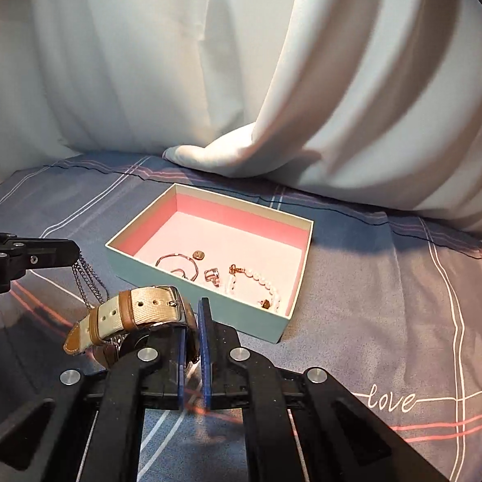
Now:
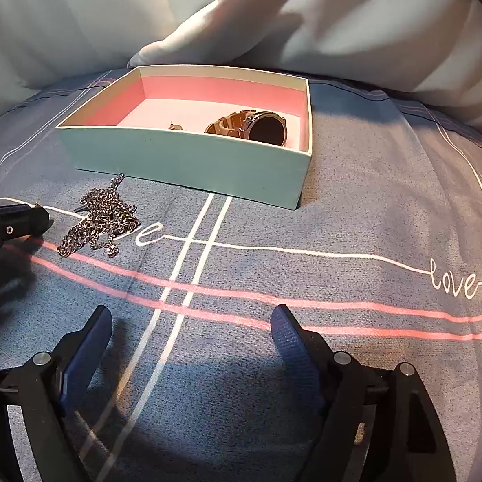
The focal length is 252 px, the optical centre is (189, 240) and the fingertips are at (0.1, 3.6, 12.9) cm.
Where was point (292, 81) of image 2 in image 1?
[300, 222]
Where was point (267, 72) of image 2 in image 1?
[280, 211]
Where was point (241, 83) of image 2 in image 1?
[256, 218]
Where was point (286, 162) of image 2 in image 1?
[272, 320]
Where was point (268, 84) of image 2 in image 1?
[279, 221]
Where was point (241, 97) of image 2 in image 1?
[255, 228]
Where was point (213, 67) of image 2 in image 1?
[235, 200]
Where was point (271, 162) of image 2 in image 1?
[261, 318]
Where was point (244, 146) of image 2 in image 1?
[242, 305]
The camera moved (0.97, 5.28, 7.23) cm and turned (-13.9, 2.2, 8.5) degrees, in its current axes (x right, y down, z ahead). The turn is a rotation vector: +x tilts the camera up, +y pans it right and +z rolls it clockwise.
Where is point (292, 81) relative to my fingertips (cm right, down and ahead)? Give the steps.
In image 1: (300, 222)
Lens distortion: too large to triangulate
Depth by eye ≈ 20.2 cm
Right of the camera ≈ 10.4 cm
Down from the camera ≈ -16.1 cm
Offset = (right, down, depth) - fingertips = (10.4, -16.1, 20.2) - (0.1, 3.6, 12.9) = (10.3, -19.7, 7.3) cm
Between the fingers? no
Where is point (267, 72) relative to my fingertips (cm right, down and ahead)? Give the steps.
In image 1: (280, 211)
Lens distortion: too large to triangulate
Depth by eye ≈ 20.5 cm
Right of the camera ≈ 7.9 cm
Down from the camera ≈ -17.1 cm
Offset = (right, down, depth) - fingertips = (7.9, -17.1, 20.5) - (0.1, 3.6, 12.9) = (7.8, -20.7, 7.6) cm
Between the fingers? no
